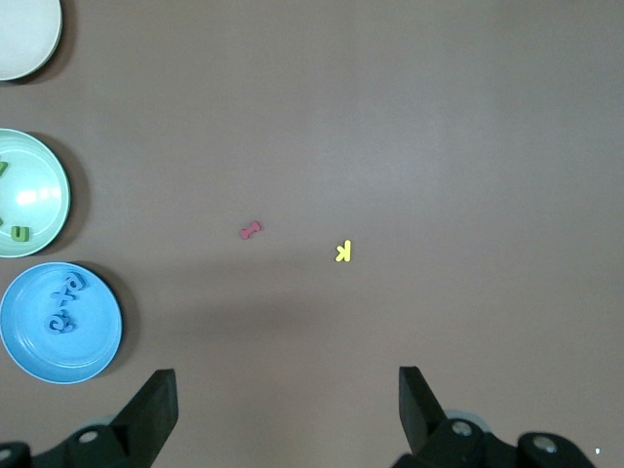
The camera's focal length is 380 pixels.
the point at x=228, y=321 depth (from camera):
61 centimetres
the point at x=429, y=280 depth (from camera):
59 centimetres
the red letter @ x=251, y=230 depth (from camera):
59 centimetres
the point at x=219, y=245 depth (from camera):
60 centimetres
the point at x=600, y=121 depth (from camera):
56 centimetres
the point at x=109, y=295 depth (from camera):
60 centimetres
